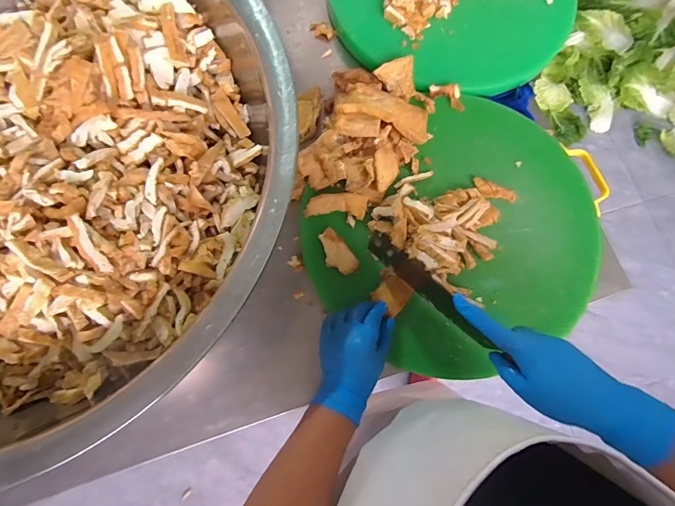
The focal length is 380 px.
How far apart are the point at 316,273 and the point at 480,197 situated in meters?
0.25

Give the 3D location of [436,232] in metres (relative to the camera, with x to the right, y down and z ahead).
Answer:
(0.129, -0.027, 0.490)

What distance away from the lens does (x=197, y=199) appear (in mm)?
445

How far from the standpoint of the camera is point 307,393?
20.25 inches

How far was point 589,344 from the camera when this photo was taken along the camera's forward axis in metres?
1.41

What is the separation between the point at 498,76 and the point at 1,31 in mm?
690

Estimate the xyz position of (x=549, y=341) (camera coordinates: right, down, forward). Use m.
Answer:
(0.211, 0.088, 0.374)

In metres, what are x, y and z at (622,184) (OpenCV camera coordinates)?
(1.179, -0.284, 1.557)

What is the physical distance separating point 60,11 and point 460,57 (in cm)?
55.7

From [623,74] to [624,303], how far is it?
957mm

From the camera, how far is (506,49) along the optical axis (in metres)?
0.60

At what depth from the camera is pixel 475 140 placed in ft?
1.83

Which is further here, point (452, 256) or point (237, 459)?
point (237, 459)

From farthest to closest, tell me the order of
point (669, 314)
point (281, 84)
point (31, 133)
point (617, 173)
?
point (617, 173)
point (669, 314)
point (31, 133)
point (281, 84)

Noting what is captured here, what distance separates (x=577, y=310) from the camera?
514mm

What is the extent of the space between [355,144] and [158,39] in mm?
280

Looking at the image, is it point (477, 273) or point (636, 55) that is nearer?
point (477, 273)

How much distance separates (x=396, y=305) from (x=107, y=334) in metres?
0.34

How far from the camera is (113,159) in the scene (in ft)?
1.50

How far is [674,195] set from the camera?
4.981ft

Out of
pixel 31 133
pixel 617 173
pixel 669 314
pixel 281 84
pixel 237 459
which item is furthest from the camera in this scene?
pixel 617 173

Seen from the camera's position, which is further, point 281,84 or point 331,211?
point 331,211

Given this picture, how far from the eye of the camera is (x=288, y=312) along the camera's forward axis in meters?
0.53
